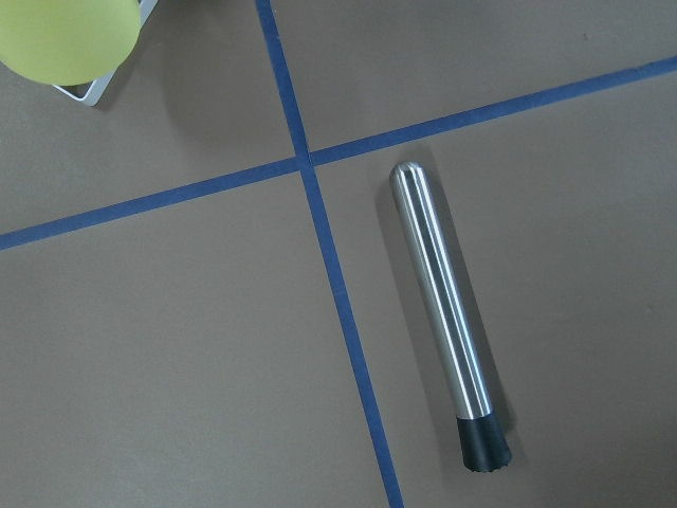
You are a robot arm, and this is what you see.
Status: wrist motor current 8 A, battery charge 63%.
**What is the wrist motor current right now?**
The wrist motor current is 8 A.

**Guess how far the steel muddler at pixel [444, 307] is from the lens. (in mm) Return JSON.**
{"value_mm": 323}

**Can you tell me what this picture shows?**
A shiny metal rod with a dark end lies on a grey surface marked with crossing blue lines.

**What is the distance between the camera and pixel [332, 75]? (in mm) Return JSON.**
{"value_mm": 332}

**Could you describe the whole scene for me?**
A polished metal rod with a rounded top and a dark tip rests on a plain grey surface. Two blue lines cross on the surface beside it. In the upper left corner, part of a rounded yellow-green object can be seen with a pale edge showing beneath it.

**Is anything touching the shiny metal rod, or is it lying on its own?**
Lying on its own

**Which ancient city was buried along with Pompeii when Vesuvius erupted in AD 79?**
Herculaneum

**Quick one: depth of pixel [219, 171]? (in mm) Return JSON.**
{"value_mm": 334}

